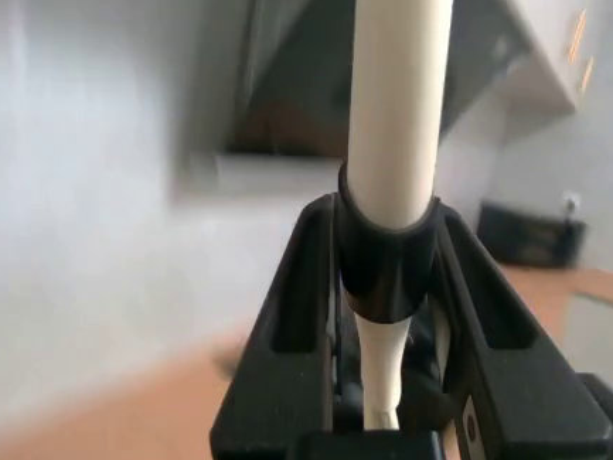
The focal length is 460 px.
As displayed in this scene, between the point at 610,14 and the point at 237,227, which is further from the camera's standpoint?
the point at 610,14

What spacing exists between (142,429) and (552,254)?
5.006 ft

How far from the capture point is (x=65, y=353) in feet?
2.36

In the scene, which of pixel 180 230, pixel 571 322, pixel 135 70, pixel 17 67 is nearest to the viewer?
pixel 17 67

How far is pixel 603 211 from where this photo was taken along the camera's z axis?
1.67 m

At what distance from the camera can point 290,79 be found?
2.139 ft

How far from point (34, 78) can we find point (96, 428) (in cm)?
47.5

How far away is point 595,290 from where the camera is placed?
4.761ft

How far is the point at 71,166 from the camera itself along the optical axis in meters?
0.64

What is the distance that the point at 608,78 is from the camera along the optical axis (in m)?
1.60

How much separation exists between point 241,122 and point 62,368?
18.14 inches

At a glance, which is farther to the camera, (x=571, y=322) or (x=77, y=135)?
(x=571, y=322)

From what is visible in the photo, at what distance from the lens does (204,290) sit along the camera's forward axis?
3.068 feet

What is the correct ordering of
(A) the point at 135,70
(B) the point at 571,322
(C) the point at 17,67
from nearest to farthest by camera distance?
(C) the point at 17,67 < (A) the point at 135,70 < (B) the point at 571,322

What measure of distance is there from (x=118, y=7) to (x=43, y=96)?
150 mm

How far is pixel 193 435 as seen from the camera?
0.69 metres

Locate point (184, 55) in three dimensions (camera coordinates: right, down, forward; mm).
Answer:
(-183, -266, 719)

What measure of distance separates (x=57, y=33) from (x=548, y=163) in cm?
174.6

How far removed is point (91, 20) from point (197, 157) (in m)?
0.26

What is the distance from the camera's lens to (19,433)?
646 mm

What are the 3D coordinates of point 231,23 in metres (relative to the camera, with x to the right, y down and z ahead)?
(-0.121, -0.339, 0.767)

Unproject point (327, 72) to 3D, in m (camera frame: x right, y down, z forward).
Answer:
(0.033, -0.231, 0.677)

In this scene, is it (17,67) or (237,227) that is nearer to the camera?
(17,67)
